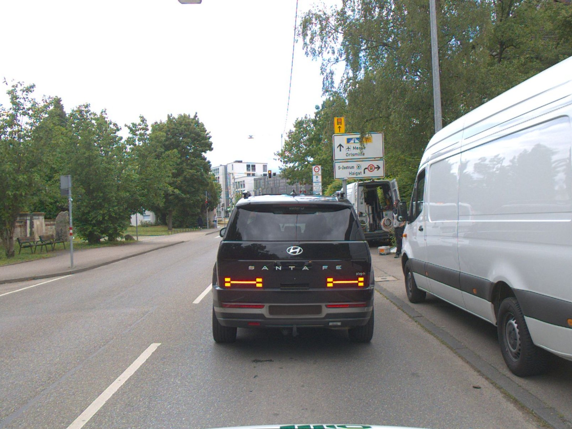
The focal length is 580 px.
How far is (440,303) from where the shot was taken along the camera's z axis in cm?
921

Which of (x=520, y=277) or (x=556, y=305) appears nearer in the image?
(x=556, y=305)

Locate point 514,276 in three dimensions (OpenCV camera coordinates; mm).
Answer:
(2082, 540, 5236)

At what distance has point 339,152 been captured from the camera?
23.0 metres

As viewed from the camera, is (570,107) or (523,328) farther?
(523,328)

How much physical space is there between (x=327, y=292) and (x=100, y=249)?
25.2 metres

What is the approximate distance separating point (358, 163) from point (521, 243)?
17928mm

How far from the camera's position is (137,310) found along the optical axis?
30.6 ft

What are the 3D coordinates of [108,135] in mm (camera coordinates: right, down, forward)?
(-10298, -4367, 33578)

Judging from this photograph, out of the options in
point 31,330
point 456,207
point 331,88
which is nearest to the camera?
point 456,207

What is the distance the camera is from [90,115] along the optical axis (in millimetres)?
31017

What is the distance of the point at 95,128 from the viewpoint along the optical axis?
104 ft

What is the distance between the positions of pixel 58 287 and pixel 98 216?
18686 mm

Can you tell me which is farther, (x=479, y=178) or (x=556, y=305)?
(x=479, y=178)

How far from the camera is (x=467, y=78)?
18023 mm

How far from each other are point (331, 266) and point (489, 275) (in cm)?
164

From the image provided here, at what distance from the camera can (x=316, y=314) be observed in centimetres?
600

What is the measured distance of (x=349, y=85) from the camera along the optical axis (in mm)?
24956

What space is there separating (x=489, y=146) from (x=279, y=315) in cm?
275

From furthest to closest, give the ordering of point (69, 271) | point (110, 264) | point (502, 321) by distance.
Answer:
point (110, 264) > point (69, 271) > point (502, 321)

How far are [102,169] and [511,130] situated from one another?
2894cm

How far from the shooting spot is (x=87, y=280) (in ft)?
51.8

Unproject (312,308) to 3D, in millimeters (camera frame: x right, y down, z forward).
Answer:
(276, 926, 5980)
